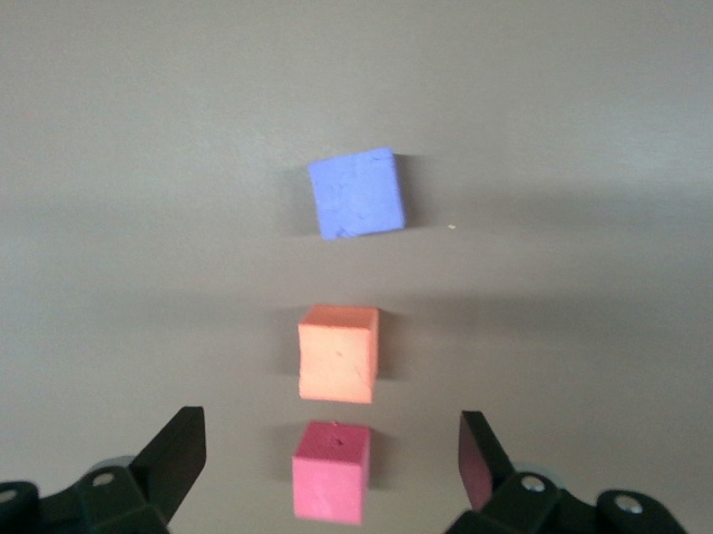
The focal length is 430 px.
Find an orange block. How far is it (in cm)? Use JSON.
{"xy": [338, 334], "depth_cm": 34.1}
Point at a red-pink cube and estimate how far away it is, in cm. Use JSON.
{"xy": [330, 458], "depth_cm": 37.0}
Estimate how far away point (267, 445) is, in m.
0.436
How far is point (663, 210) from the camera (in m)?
0.344
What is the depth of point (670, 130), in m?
0.332
